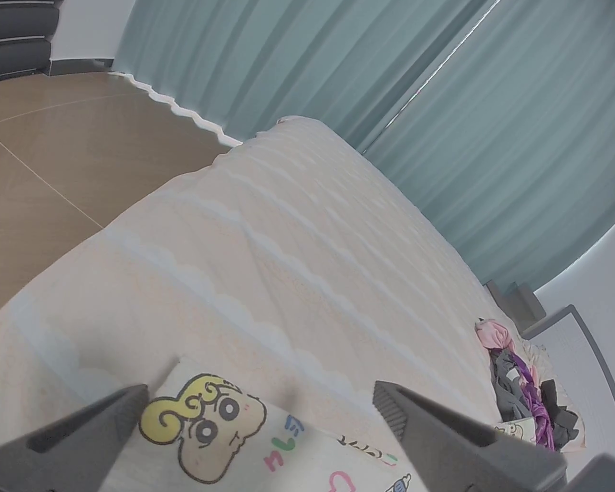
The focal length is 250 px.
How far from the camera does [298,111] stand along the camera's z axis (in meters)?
1.27

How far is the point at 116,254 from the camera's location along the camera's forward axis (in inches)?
4.60

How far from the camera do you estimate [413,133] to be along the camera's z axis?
3.992 feet

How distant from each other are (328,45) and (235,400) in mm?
1458

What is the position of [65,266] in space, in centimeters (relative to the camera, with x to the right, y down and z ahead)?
(-14.5, 1.0, 10.6)

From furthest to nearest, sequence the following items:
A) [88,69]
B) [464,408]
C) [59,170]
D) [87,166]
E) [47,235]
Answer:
[88,69]
[87,166]
[59,170]
[47,235]
[464,408]

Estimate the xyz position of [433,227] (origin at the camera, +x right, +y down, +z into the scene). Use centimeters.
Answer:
(55.4, -8.4, 105.8)

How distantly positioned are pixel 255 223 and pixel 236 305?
0.09 metres

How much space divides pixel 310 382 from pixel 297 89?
55.16 inches

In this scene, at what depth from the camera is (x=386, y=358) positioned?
0.21 meters

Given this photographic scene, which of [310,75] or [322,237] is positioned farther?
[310,75]

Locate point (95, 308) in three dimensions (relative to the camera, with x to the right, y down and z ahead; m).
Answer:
(-0.099, 0.029, 0.088)

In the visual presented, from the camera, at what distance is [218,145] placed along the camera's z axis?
128.3cm

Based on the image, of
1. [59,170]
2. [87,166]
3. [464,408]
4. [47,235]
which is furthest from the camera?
[87,166]

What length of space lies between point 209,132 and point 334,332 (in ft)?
4.89

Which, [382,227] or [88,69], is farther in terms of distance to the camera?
[88,69]

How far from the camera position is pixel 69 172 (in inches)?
21.01

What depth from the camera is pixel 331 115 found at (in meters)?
1.25

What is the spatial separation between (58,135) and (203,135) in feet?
2.54

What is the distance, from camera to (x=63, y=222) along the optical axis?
0.44 m

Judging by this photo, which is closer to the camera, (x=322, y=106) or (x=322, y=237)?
(x=322, y=237)

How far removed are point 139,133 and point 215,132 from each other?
0.54m

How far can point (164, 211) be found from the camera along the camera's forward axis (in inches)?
6.54
